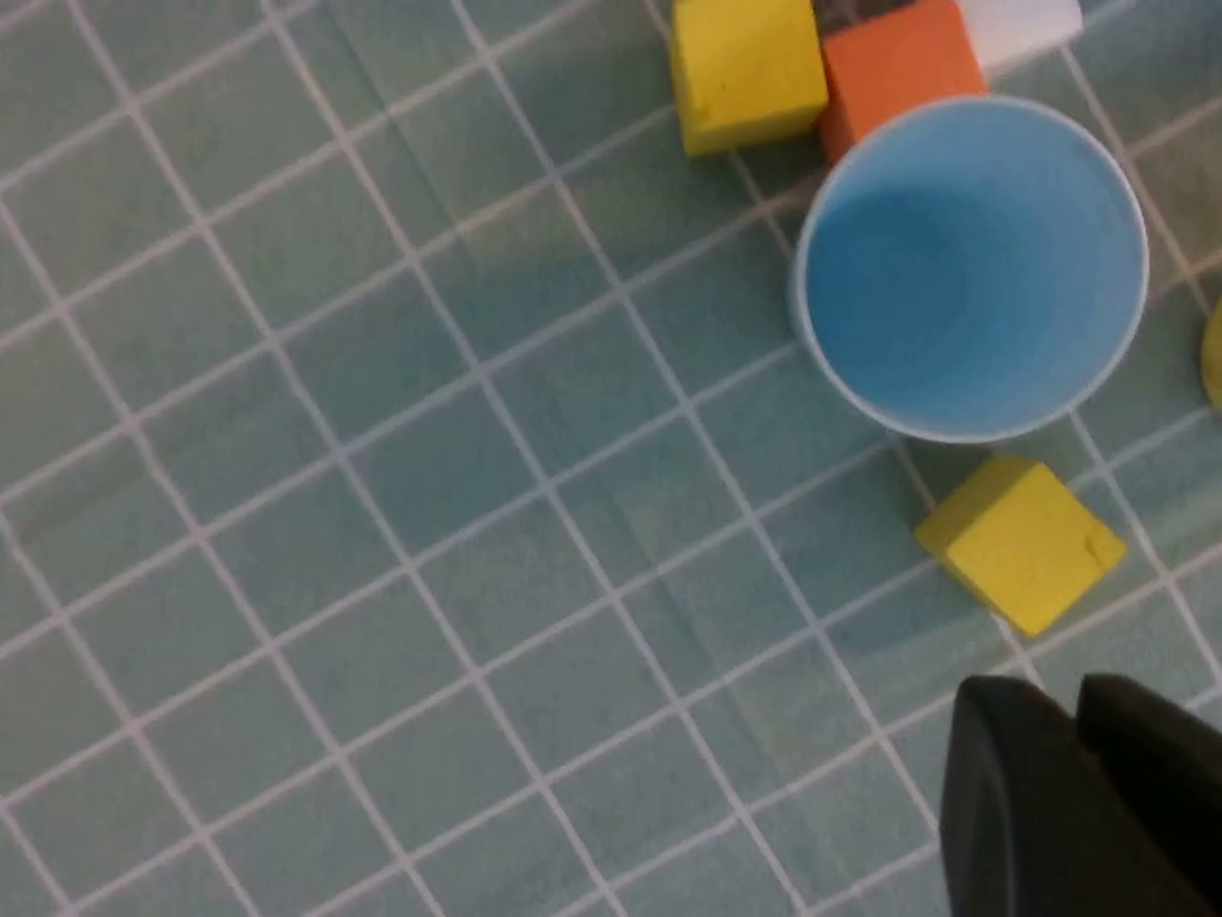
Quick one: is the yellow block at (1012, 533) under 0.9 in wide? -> nope
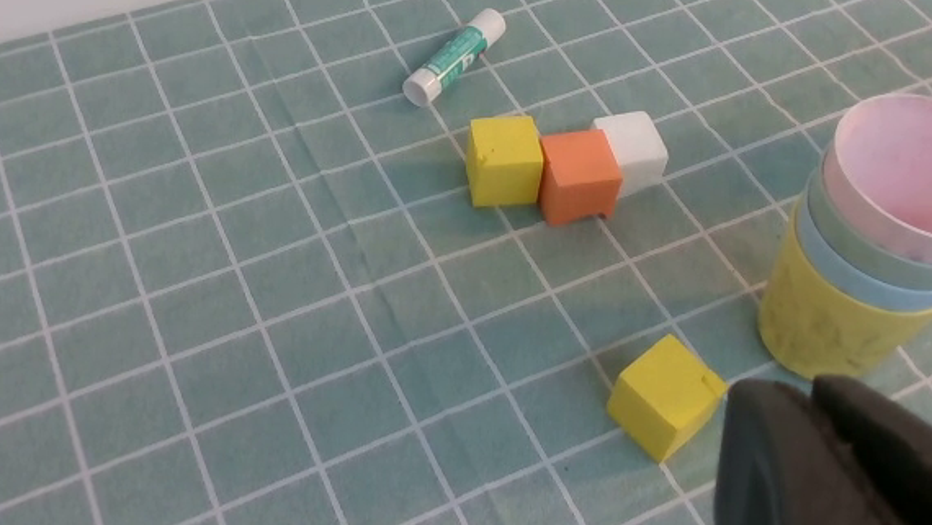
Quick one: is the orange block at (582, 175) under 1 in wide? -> nope
